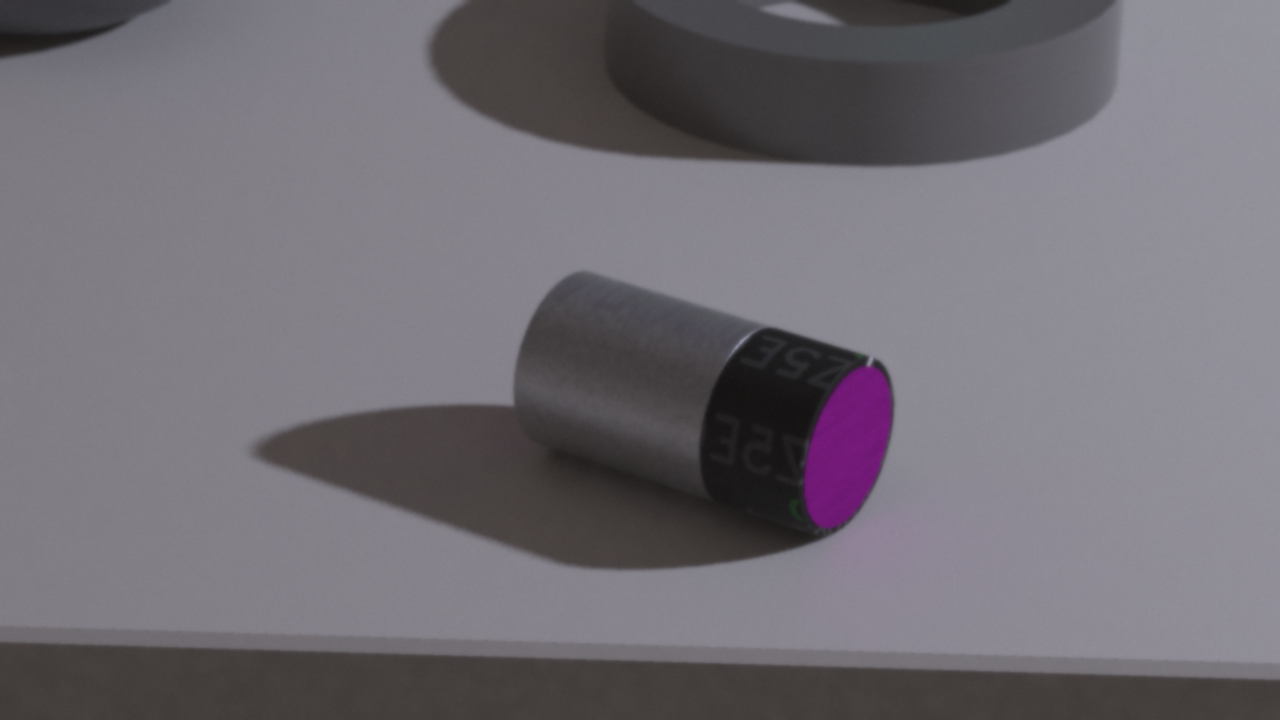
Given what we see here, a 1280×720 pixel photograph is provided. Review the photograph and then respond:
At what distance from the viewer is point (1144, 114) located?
0.913 meters

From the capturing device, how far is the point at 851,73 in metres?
0.876

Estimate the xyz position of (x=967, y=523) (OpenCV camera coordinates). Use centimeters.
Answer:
(5.9, 2.9, 74.7)

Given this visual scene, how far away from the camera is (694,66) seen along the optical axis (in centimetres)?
89.1

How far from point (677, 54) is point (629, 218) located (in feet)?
0.165

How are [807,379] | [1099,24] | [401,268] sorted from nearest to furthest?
[807,379] → [401,268] → [1099,24]

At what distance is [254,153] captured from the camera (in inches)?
34.89

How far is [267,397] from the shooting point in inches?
30.94

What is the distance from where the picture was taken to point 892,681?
0.707 metres

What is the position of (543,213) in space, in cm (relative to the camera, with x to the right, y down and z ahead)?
(-2.0, -3.0, 86.2)

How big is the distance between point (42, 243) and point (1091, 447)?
22.0cm

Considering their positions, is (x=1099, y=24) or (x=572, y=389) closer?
(x=572, y=389)

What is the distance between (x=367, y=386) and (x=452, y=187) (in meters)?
0.092

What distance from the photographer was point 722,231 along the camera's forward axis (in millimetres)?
855

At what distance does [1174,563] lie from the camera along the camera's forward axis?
0.735m

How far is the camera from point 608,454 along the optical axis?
0.749 m

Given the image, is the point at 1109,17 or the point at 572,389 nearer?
the point at 572,389

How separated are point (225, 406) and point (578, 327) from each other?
3.00 inches

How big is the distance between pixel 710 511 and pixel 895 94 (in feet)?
0.522

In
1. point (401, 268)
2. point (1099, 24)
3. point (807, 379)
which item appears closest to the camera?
point (807, 379)

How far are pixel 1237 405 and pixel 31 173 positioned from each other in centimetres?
25.9

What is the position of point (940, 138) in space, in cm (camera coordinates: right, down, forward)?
(6.4, -4.7, 88.5)

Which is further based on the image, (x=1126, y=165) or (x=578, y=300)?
(x=1126, y=165)
